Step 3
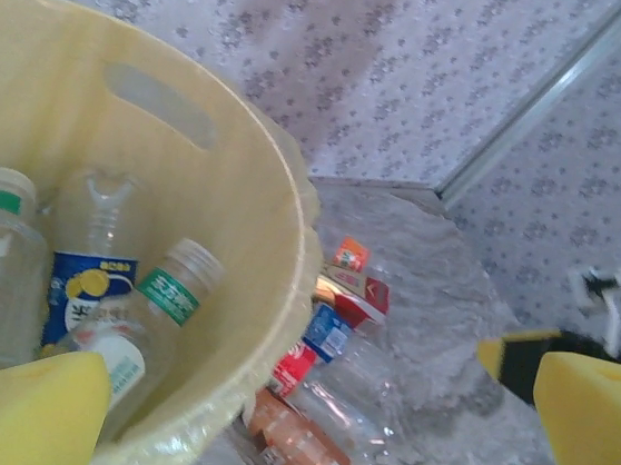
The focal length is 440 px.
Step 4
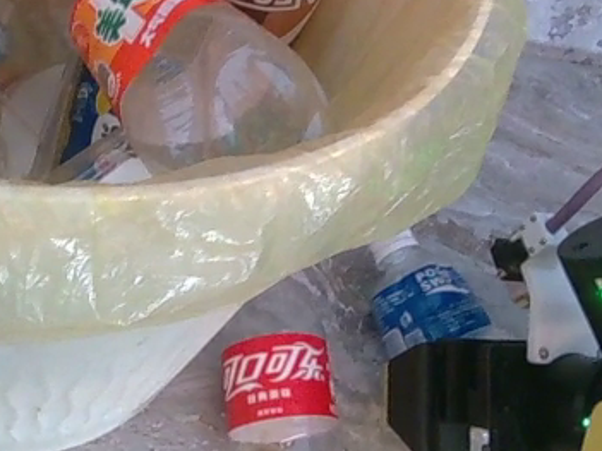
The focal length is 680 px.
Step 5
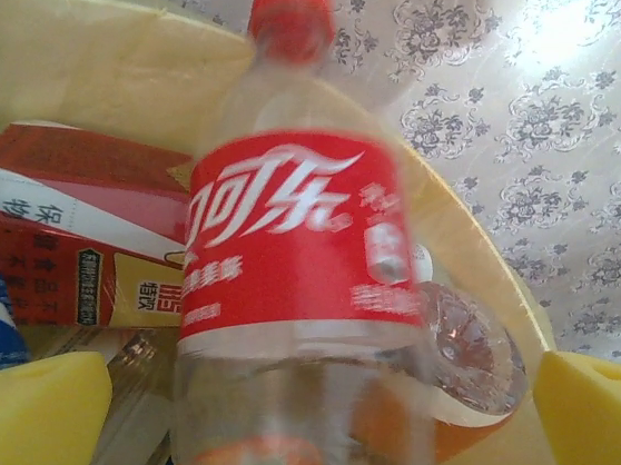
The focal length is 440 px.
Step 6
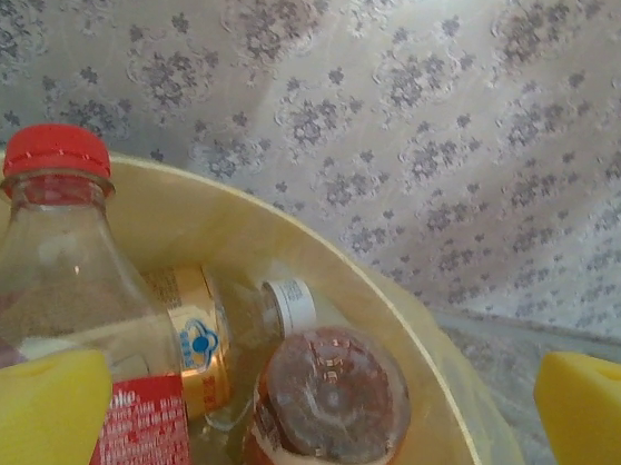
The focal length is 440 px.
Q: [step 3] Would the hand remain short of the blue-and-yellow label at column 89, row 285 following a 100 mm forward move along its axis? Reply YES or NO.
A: YES
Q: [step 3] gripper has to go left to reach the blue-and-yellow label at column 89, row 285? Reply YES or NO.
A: YES
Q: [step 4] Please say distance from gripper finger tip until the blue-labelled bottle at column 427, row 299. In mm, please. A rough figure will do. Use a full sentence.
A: From the fingertips, the distance to the blue-labelled bottle at column 427, row 299 comes to 340 mm.
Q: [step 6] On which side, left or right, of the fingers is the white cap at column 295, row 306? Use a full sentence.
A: The white cap at column 295, row 306 lies to the gripper's left.
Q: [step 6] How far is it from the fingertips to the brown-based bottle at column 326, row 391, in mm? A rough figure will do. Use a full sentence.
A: The straight-line distance between the gripper tips and the brown-based bottle at column 326, row 391 is 72 mm.
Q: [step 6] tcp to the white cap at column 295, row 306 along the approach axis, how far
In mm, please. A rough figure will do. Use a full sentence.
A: The gripper's remaining advance to be level with the white cap at column 295, row 306 is 93 mm.
